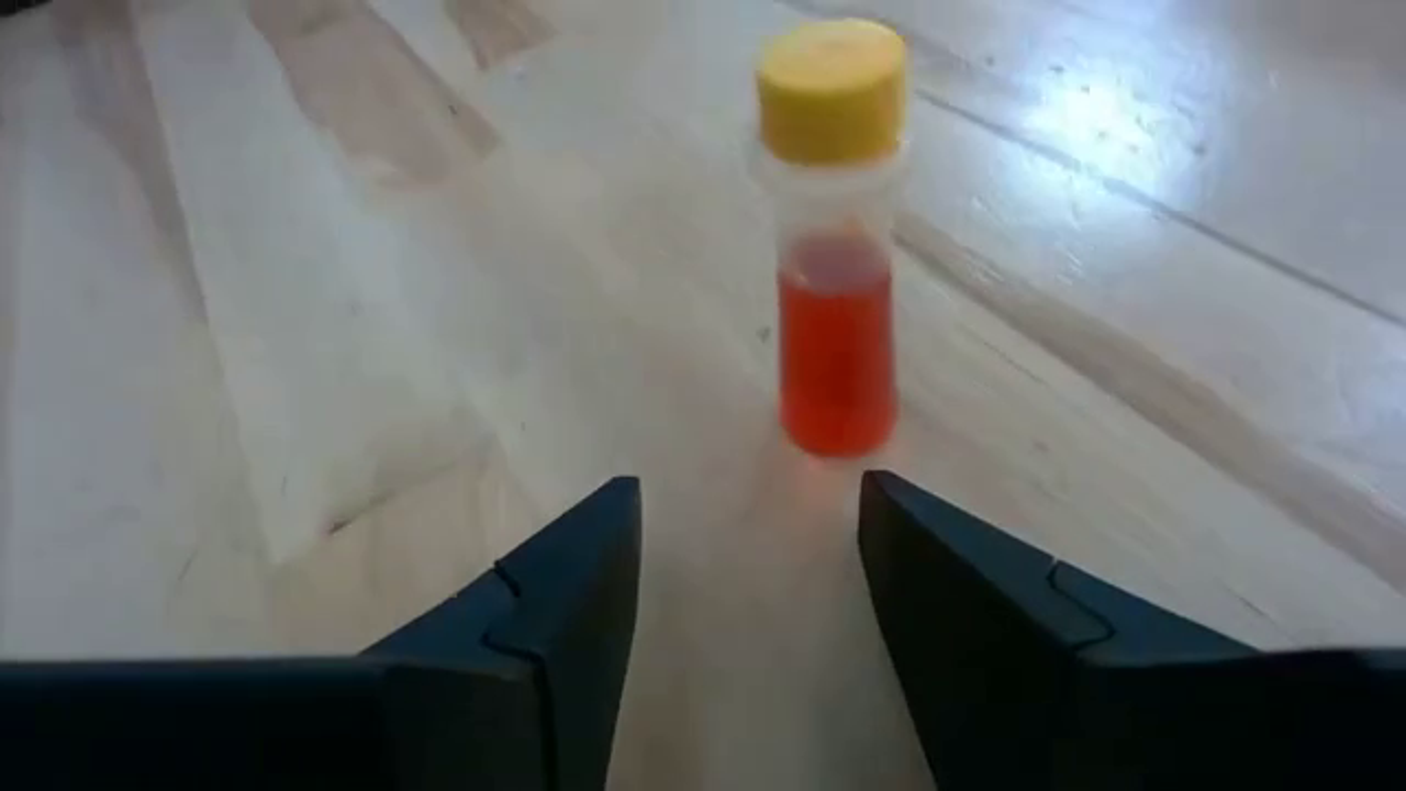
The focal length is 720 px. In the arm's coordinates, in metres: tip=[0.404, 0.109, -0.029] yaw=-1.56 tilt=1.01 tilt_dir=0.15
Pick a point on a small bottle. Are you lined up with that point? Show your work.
Small bottle: at (831, 69)
Spot straight below the gripper: (768, 513)
Offset right in the picture: about 0.014 m
Offset up in the picture: about 0.009 m
Picture right, in the arm's axes = (cos(yaw), sin(yaw)) = (cos(-1.56), sin(-1.56)) = (0.011, -1.000)
Picture up, in the arm's axes = (-sin(yaw), cos(yaw)) = (1.000, 0.011)
Move = offset right * picture right + offset up * picture up = 0.014 * (0.011, -1.000) + 0.009 * (1.000, 0.011) = (0.009, -0.014) m
New position = tip + move = (0.404, 0.109) + (0.009, -0.014) = (0.413, 0.095) m
Distance to move = sqrt(0.009^2 + (-0.014)^2) = 0.017 m
Lined up (within 0.02 m)? 0.017 < 0.02, so yes
